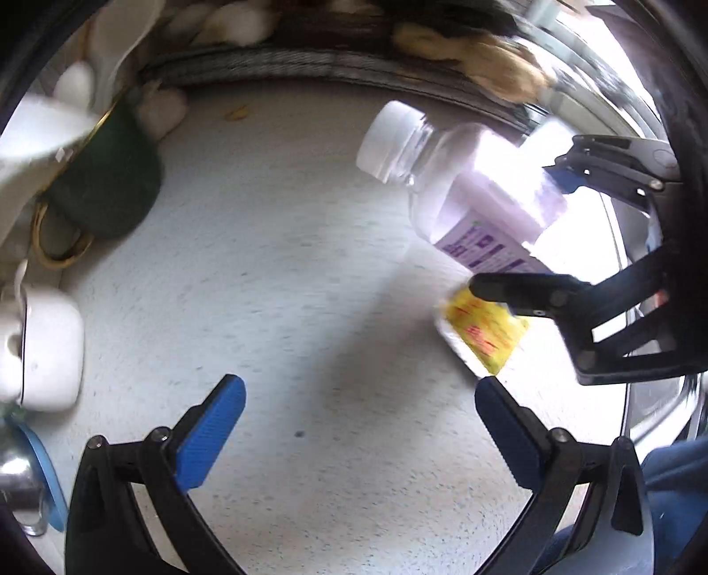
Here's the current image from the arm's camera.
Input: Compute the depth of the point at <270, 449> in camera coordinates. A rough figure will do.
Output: 0.17 metres.
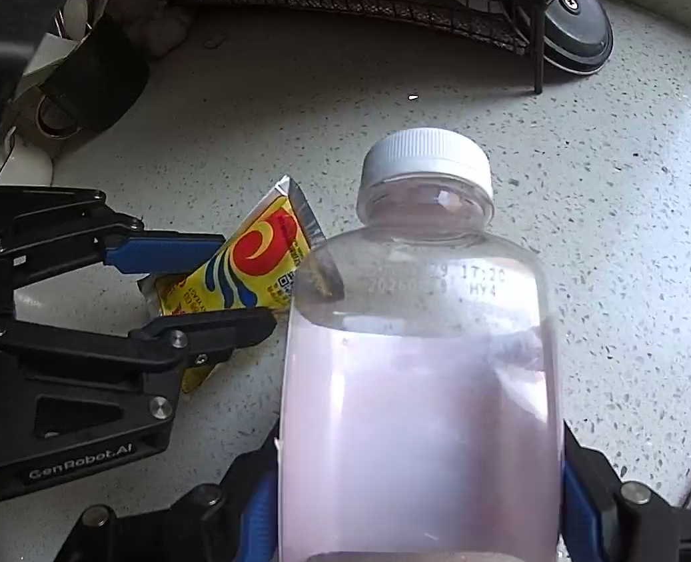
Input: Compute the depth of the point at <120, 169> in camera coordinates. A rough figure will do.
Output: 0.32 metres.
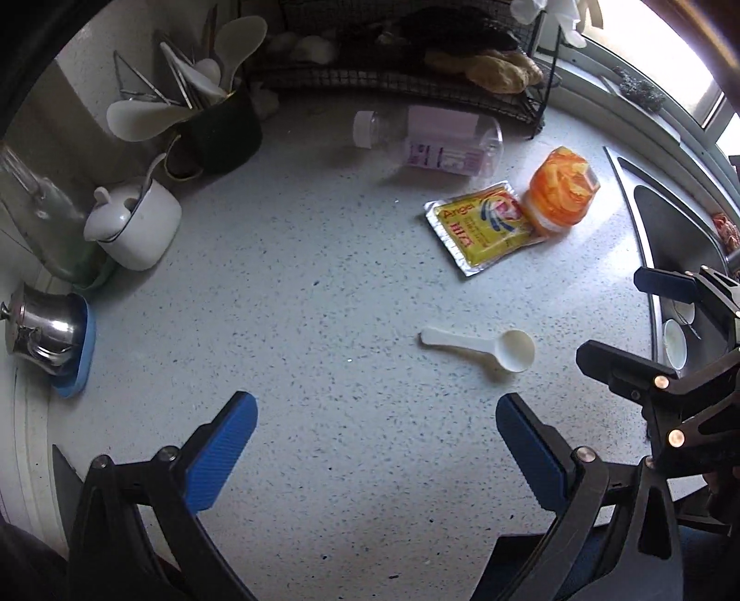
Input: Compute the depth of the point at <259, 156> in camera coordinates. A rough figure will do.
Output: 0.26 metres.
